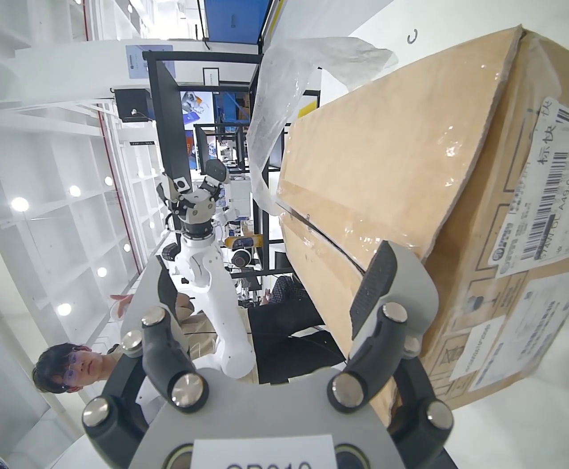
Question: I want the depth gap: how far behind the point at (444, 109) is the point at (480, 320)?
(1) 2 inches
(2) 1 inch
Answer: (2) 1 inch

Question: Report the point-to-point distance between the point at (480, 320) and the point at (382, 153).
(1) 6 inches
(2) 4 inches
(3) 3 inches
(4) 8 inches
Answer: (2) 4 inches

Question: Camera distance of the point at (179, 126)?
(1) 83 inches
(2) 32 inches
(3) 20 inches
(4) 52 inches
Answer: (2) 32 inches

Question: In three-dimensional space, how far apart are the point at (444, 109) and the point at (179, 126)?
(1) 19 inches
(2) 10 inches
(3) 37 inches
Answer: (3) 37 inches

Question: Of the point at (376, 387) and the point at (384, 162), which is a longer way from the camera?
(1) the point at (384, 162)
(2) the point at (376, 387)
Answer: (1) the point at (384, 162)

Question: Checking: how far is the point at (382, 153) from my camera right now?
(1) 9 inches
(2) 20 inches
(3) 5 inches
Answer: (3) 5 inches

